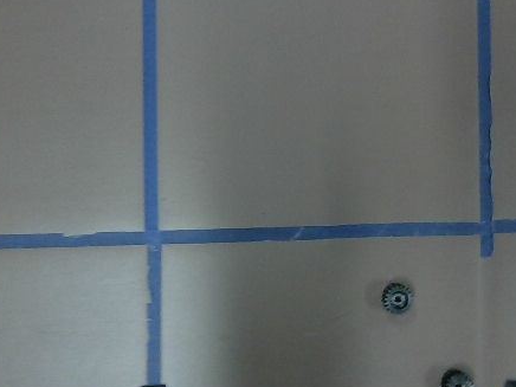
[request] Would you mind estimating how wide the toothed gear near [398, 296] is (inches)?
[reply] Somewhere near 0.9 in.
